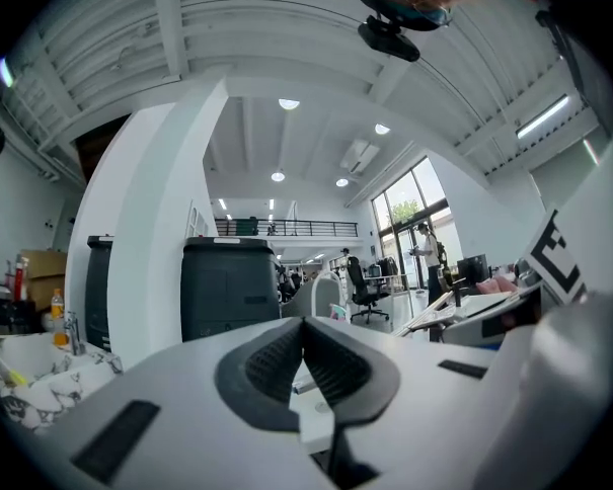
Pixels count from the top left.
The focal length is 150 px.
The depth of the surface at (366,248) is 6.52 metres.
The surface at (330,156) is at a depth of 5.14 metres.
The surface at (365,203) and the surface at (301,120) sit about 4.37 metres from each other.
